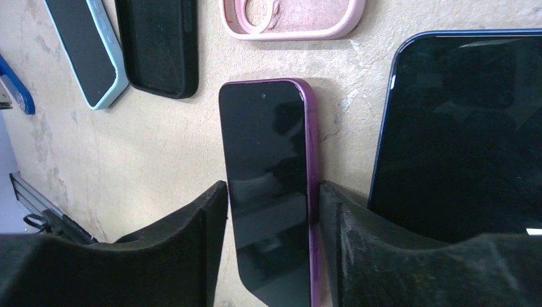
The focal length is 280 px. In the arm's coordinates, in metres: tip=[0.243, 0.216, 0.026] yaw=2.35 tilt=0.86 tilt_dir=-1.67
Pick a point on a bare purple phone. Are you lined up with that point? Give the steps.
Bare purple phone: at (268, 159)
Where the gripper would land if lowered straight down: (278, 183)
Offset right in the image ≈ -0.006 m
Offset up in the image ≈ 0.013 m
Image right, in the arm's axes = (cos(yaw), sin(yaw)) = (cos(2.35), sin(2.35)) = (-0.703, 0.711)
Image up, in the arm's axes = (-sin(yaw), cos(yaw)) = (-0.711, -0.703)
Move = offset right × image right + offset up × image up = -0.006 × (-0.703, 0.711) + 0.013 × (-0.711, -0.703) = (-0.005, -0.013) m
New position = tip + move = (0.243, 0.216) + (-0.005, -0.013) = (0.238, 0.203) m
Distance to move = √((-0.005)² + (-0.013)²) = 0.014 m
Lined up (within 0.02 m)? 0.014 < 0.02, so yes
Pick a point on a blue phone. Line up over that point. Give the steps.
Blue phone: at (461, 128)
Where the gripper would land if lowered straight down: (278, 183)
Offset right in the image ≈ 0.080 m
Offset up in the image ≈ 0.038 m
Image right, in the arm's axes = (cos(yaw), sin(yaw)) = (cos(2.35), sin(2.35)) = (-0.703, 0.711)
Image up, in the arm's axes = (-sin(yaw), cos(yaw)) = (-0.711, -0.703)
Move = offset right × image right + offset up × image up = 0.080 × (-0.703, 0.711) + 0.038 × (-0.711, -0.703) = (-0.083, 0.030) m
New position = tip + move = (0.243, 0.216) + (-0.083, 0.030) = (0.160, 0.246) m
Distance to move = √((-0.083)² + 0.030²) = 0.088 m
Lined up to begin with (within 0.02 m)? 0.088 ≥ 0.02, so no
